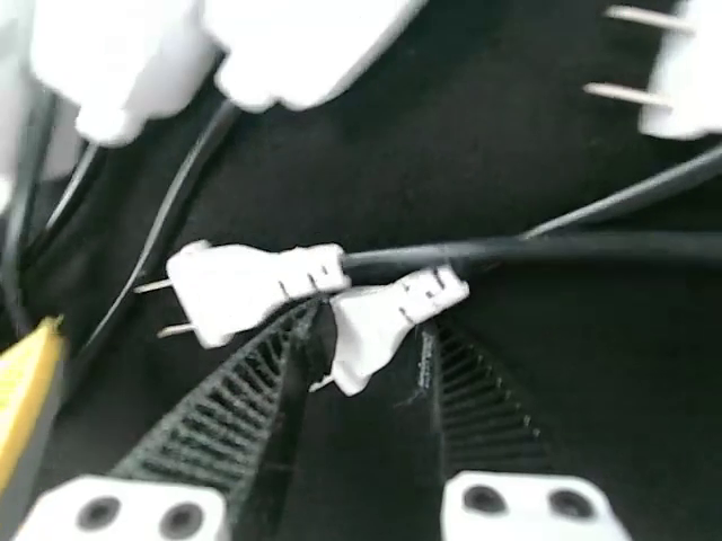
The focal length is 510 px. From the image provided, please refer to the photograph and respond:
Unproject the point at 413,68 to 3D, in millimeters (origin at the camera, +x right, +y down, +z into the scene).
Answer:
(11, -37, 97)

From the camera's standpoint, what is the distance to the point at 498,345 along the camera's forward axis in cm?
11.6

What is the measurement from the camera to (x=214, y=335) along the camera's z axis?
0.382 ft

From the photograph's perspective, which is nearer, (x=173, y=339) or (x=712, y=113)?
(x=712, y=113)

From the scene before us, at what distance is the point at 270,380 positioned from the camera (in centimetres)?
10.3

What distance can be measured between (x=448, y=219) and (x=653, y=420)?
6.6 cm

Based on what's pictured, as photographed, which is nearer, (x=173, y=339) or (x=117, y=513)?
(x=117, y=513)

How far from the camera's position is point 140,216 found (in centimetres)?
11.8

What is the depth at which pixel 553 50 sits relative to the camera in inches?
3.62

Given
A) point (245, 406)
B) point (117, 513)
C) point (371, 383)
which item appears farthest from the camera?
point (371, 383)

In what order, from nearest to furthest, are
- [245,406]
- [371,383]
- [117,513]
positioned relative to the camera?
[117,513] < [245,406] < [371,383]

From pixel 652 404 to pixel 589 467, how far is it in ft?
0.072

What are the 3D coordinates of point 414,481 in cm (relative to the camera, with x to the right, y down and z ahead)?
(1.6, 5.7, 13.4)

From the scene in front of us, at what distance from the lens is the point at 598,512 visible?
0.074 metres

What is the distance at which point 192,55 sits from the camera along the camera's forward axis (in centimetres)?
9.9

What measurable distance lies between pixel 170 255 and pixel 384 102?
0.061 metres

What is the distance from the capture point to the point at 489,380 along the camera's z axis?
10.2 cm

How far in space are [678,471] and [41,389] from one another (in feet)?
0.463

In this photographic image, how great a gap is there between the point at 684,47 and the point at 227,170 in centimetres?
8.9

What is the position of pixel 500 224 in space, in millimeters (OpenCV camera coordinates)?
(30, -8, 106)

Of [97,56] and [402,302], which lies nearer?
[97,56]

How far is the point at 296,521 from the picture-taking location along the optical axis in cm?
14.7

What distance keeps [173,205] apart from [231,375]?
0.135 feet
